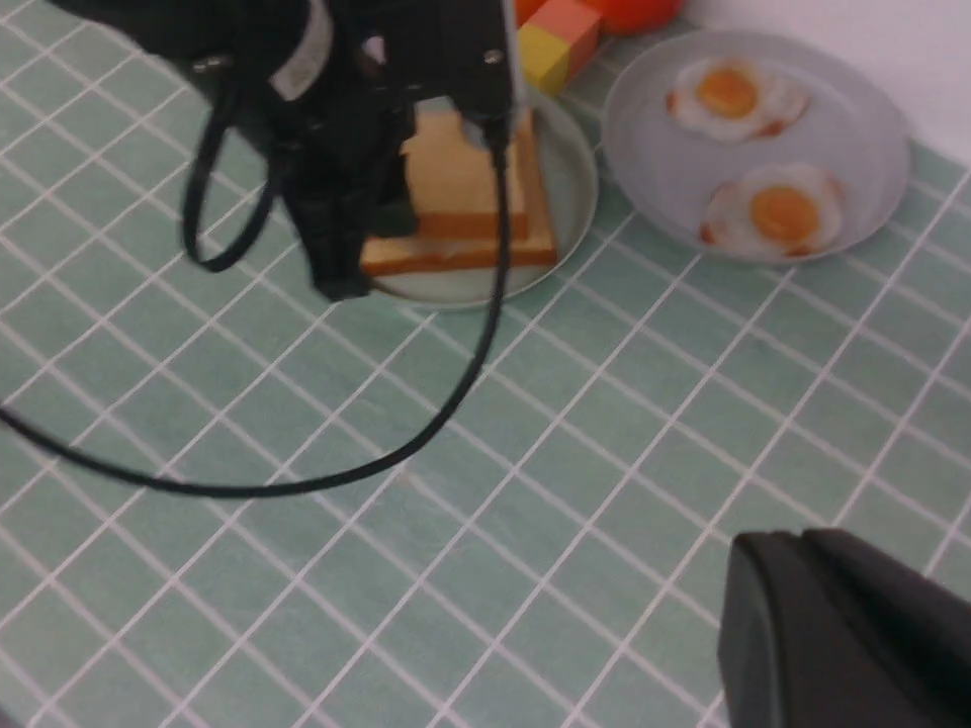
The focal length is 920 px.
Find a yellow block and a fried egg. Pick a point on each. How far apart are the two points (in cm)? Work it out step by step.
Yellow block: at (545, 52), depth ≈ 60.0 cm
Fried egg: at (734, 102), depth ≈ 61.1 cm
Difference in the image plane ≈ 13.0 cm
Depth difference = 61.1 - 60.0 = 1.1 cm
Straight-line distance = sqrt(difference in the image plane^2 + depth difference^2) = sqrt(13.0^2 + 1.1^2) = 13.0 cm
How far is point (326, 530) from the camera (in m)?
0.487
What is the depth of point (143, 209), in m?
0.589
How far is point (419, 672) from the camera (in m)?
0.453
